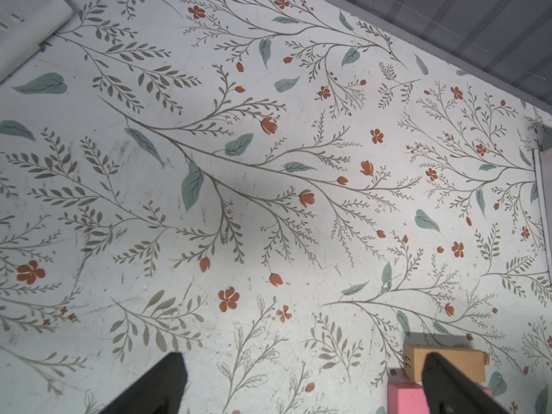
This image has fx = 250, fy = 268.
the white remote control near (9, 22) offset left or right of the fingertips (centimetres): 21.1 to the left
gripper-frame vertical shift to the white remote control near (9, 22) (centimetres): 12.7 up
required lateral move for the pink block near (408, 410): right
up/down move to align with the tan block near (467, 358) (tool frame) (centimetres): 11.4 down
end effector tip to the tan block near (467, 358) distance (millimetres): 204
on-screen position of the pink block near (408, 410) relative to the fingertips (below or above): below
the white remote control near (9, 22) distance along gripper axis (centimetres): 15.9
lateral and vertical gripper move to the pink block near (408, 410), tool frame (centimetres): 8.3 to the right and 12.4 down
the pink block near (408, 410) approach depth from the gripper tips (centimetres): 5.1
